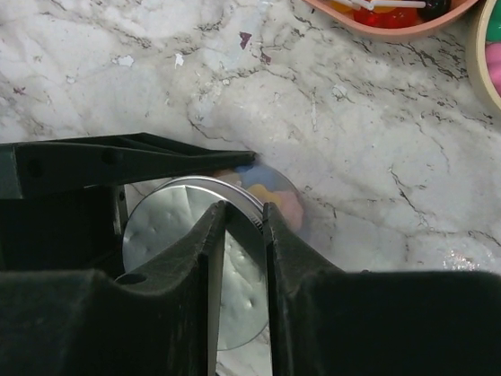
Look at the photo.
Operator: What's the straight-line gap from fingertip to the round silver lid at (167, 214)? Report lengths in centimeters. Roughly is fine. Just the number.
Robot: 4
